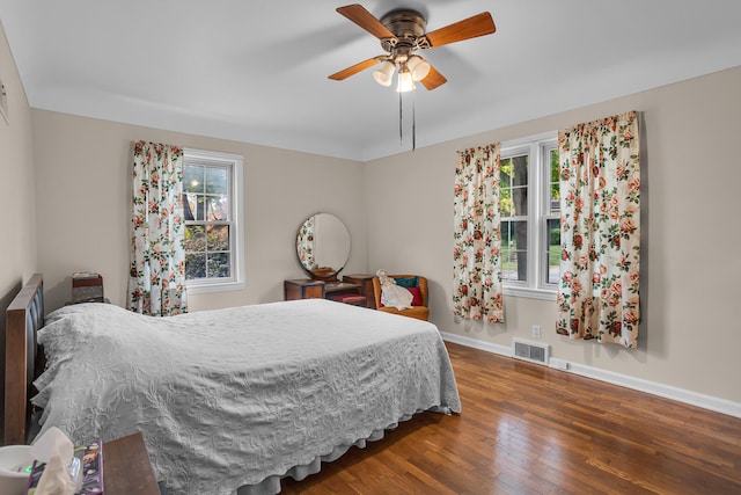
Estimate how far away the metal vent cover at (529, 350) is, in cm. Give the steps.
Edge pixels: (512, 347), (549, 355)
True span ~ 37.5 cm
Span in pixels = sqrt((549 - 512)**2 + (355 - 347)**2) = 38 px
Focal length ~ 380 px
Distance from the camera = focal length * true span / span in pixels = 380 * 37.5 / 38 = 375.0 cm
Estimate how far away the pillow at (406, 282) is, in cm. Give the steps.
Edge pixels: (394, 280), (418, 278)
True span ~ 29.9 cm
Span in pixels = sqrt((418 - 394)**2 + (280 - 278)**2) = 24 px
Distance from the camera = focal length * true span / span in pixels = 380 * 29.9 / 24 = 473.4 cm
